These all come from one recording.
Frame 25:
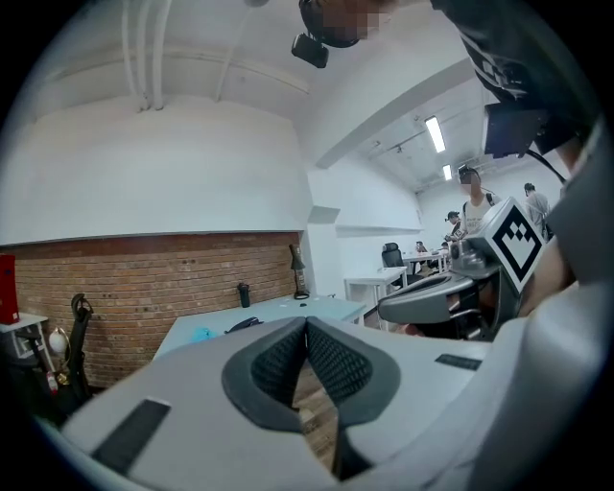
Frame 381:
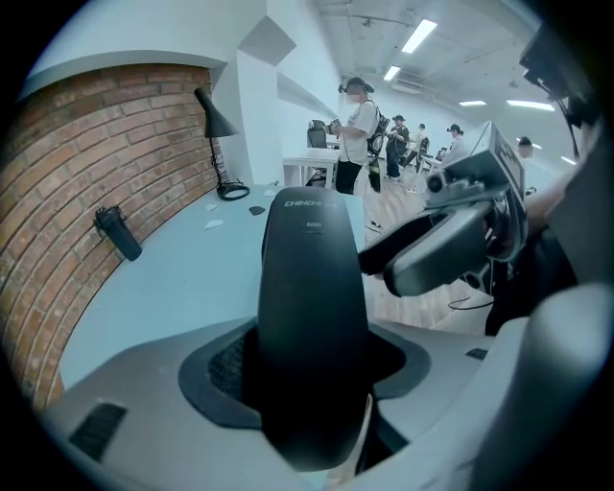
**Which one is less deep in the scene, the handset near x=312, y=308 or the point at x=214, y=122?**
The handset near x=312, y=308

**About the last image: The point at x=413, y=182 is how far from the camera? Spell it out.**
Three hundred centimetres

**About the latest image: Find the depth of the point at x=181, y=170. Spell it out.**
Forty-nine centimetres

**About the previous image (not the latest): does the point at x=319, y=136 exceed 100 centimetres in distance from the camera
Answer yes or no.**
Yes

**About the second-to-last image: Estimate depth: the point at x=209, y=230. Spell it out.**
One hundred centimetres

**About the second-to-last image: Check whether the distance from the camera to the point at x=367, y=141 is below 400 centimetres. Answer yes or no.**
Yes

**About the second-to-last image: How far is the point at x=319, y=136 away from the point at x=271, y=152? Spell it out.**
Fifty-five centimetres

